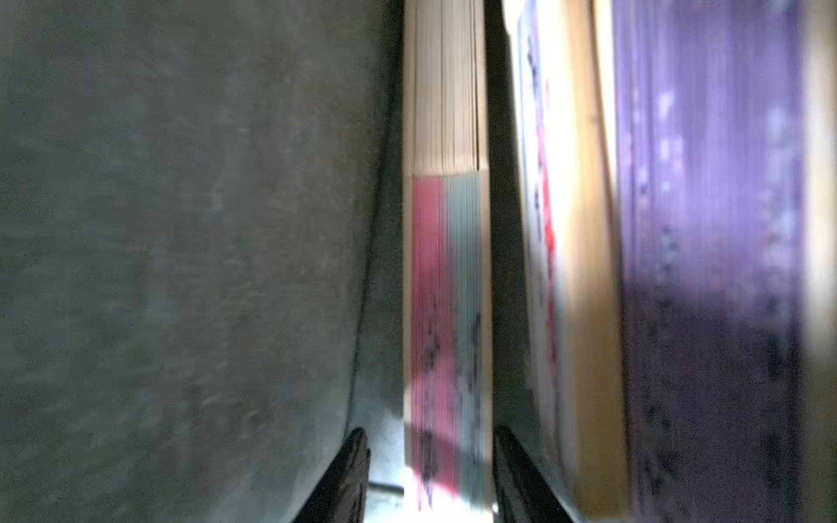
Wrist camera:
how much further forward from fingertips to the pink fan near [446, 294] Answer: 1.6 cm in the pointing direction.
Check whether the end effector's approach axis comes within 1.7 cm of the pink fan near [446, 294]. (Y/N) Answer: N
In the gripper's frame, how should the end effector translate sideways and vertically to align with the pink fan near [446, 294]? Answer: Go 0.7 cm right and 4.0 cm up.
